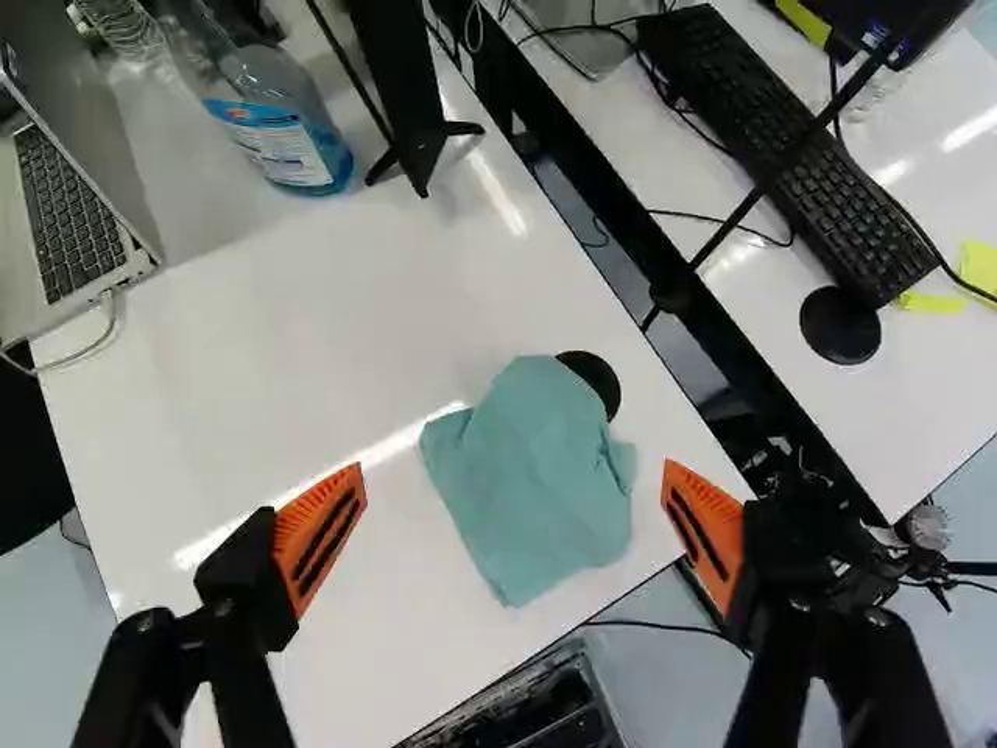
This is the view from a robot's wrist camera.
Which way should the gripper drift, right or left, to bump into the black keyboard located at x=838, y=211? right
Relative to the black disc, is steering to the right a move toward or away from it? toward
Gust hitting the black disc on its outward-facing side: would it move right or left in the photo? left
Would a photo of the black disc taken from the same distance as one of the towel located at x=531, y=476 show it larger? no
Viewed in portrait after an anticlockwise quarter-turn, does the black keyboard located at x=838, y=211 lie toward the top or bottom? top
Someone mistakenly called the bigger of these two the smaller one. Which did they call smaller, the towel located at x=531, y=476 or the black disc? the towel
